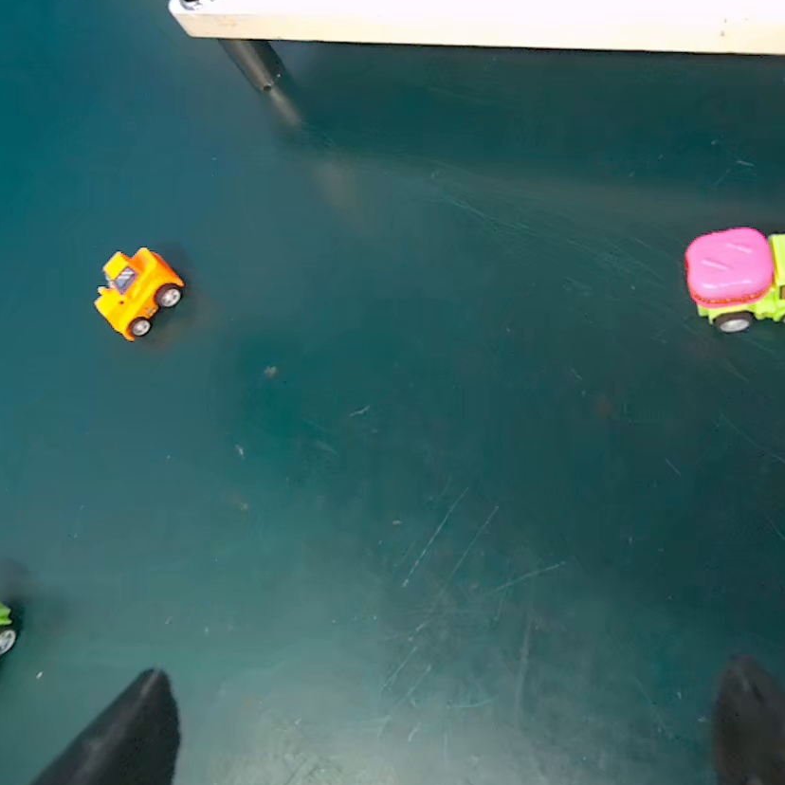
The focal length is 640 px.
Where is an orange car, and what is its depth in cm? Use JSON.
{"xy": [141, 288], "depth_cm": 34.9}
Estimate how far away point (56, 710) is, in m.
0.299
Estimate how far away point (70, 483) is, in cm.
34.6
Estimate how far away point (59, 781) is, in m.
0.071
